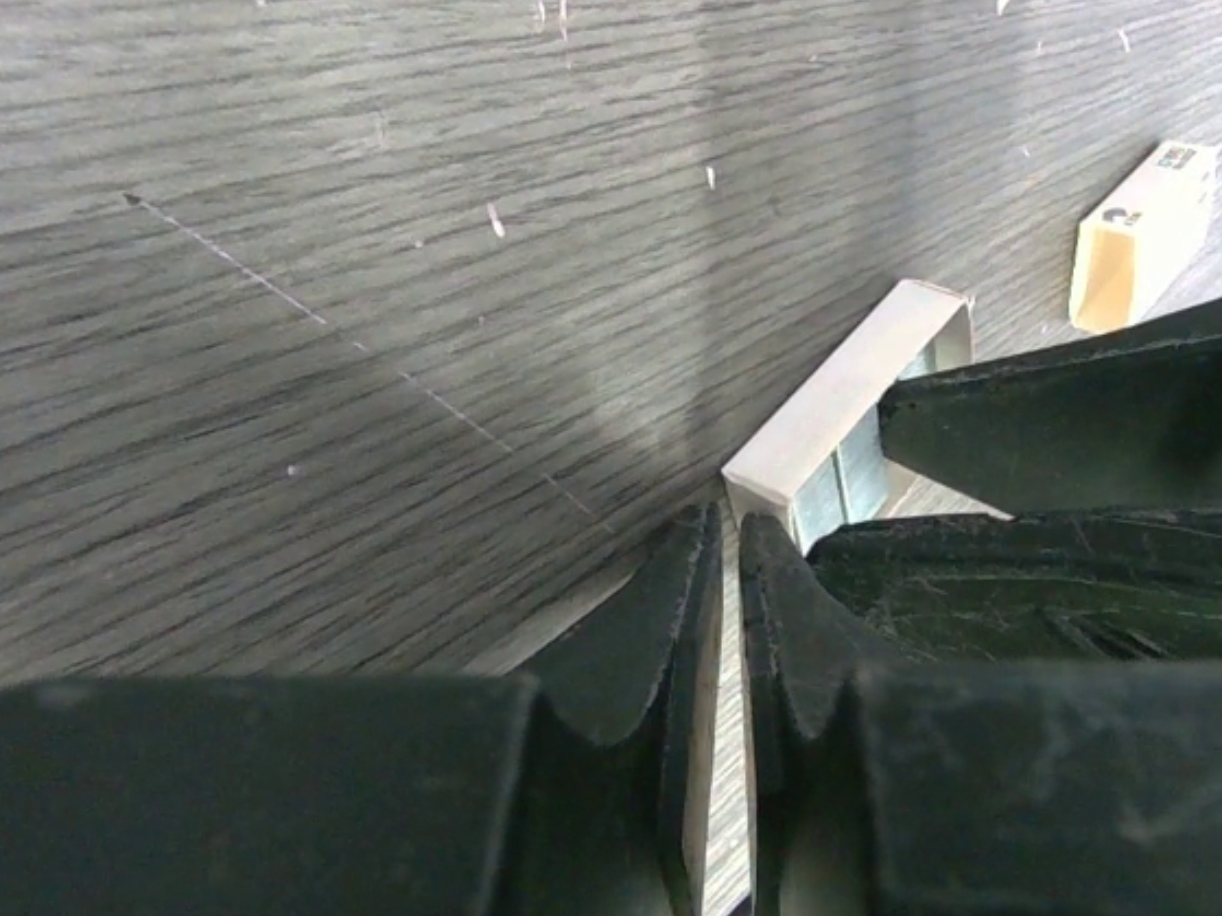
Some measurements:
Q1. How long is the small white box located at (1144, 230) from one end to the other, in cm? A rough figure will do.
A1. About 6 cm

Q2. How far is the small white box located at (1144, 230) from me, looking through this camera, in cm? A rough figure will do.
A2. About 23 cm

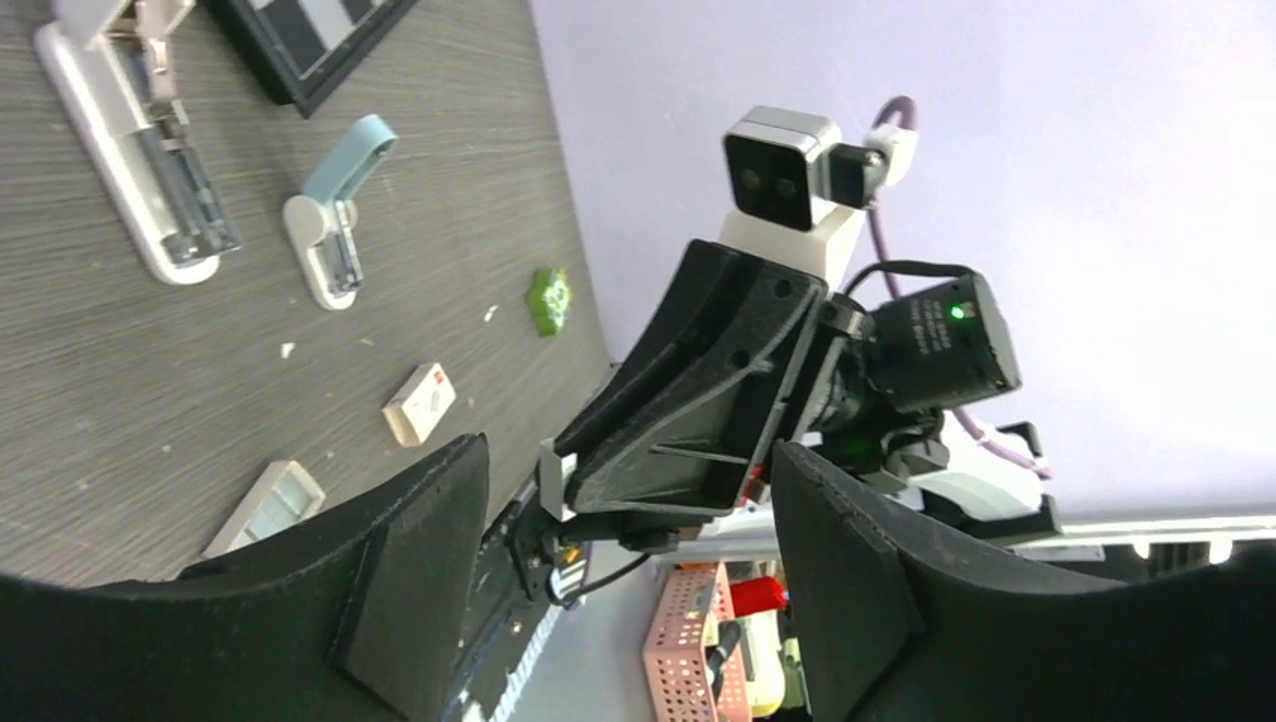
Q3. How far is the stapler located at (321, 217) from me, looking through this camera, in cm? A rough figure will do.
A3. About 34 cm

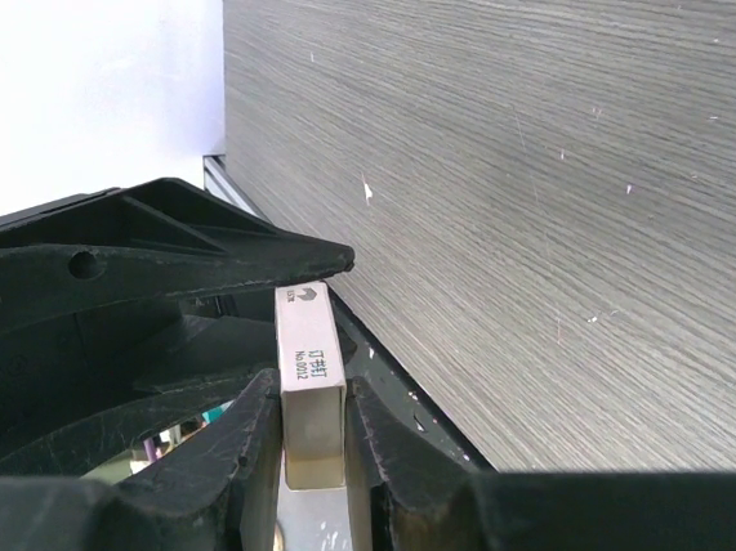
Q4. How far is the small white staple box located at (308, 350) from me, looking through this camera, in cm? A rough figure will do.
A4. About 14 cm

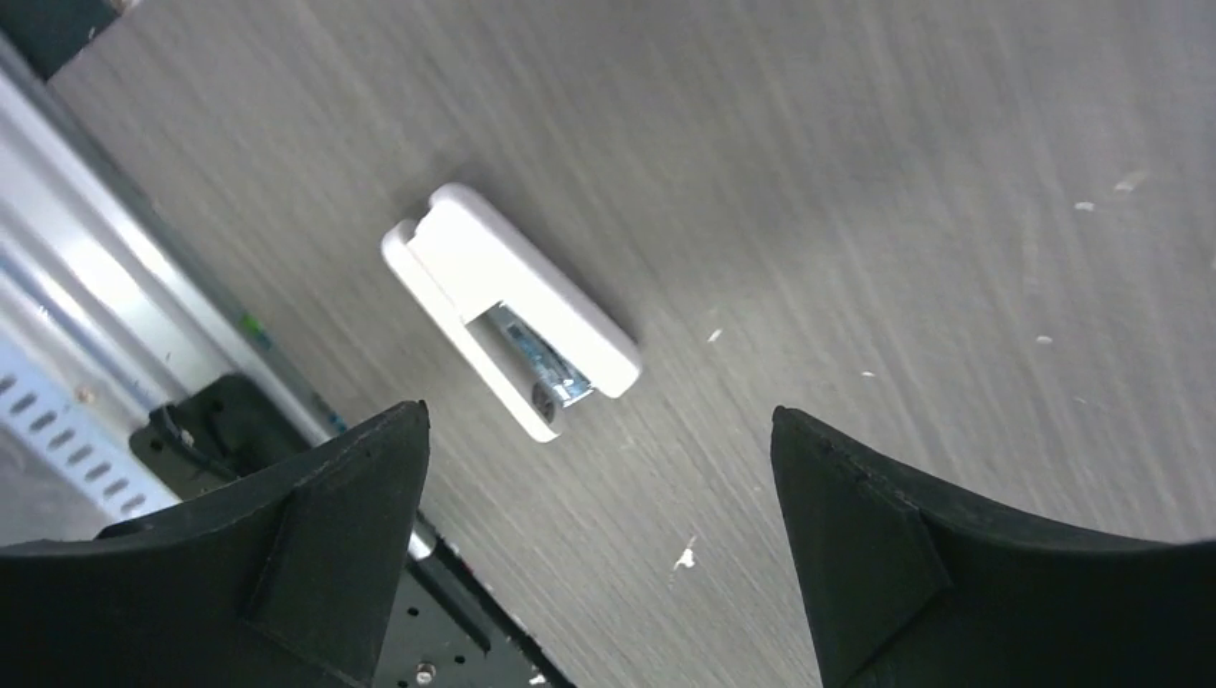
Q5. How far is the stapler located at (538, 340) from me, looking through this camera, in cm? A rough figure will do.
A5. About 26 cm

